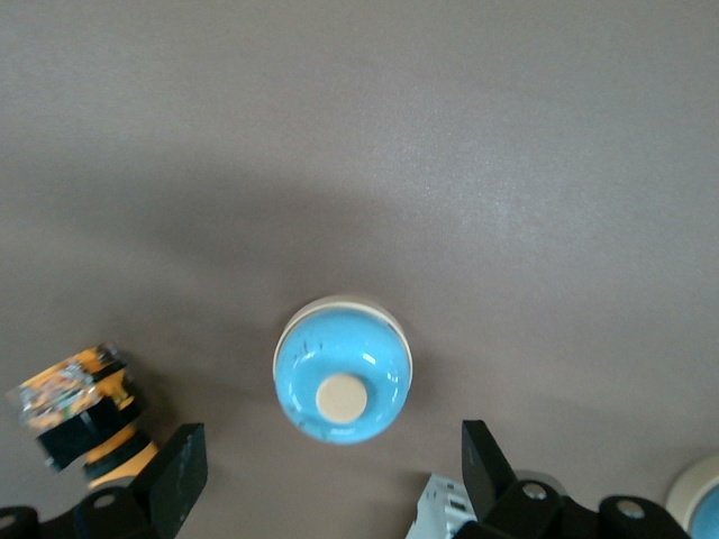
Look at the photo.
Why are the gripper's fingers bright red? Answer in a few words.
They aren't red; they're black.

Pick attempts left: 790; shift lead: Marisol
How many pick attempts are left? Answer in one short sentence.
There are 790 pick attempts left.

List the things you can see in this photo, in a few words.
Blue lid-like object with cream knob, orange and black item, white slotted object, cream and blue object at the edge, black gripper fingers

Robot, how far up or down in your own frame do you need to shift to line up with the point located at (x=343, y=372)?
up 1.9 cm

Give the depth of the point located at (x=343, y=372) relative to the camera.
about 17.2 cm

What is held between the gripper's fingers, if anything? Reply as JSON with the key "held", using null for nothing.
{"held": null}

